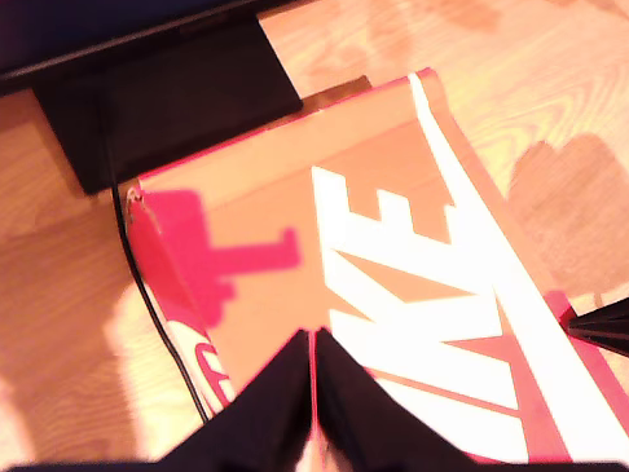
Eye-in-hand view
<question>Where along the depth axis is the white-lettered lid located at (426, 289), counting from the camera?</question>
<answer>351 millimetres.</answer>
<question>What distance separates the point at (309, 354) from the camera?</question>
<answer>116 millimetres.</answer>
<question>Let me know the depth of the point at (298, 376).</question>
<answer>107 millimetres.</answer>
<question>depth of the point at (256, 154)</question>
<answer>334 millimetres.</answer>
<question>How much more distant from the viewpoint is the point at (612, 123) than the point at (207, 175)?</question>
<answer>251 millimetres.</answer>
